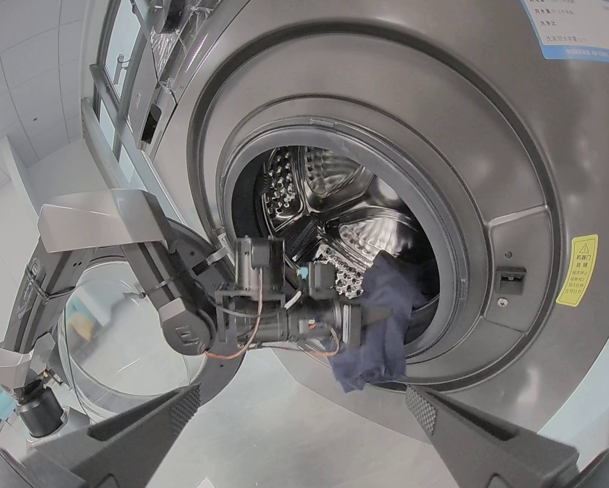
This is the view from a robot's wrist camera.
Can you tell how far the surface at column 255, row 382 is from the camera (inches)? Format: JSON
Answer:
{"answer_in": 27.4}
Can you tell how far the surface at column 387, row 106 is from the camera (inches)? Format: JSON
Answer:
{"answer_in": 4.9}
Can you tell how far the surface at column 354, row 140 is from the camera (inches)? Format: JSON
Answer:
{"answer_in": 5.8}
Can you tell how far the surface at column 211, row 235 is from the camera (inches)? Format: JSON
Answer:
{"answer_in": 15.1}
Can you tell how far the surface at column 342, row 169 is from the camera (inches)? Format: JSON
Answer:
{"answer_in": 19.6}
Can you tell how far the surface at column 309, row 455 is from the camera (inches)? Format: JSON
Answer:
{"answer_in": 15.5}
